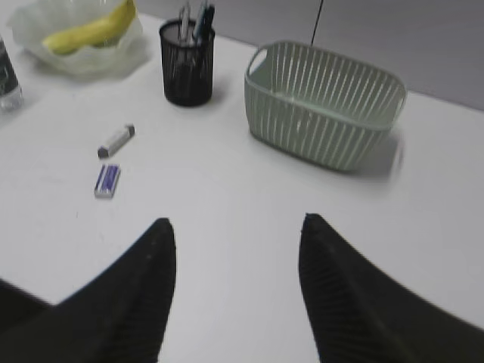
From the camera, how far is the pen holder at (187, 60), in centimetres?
Around 53.3 cm.
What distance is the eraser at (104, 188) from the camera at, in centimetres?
Around 44.7 cm.
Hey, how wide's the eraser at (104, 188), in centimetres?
Around 2.4 cm.
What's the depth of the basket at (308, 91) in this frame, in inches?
Around 23.7 in.
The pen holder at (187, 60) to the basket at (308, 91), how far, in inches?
Around 7.9 in.
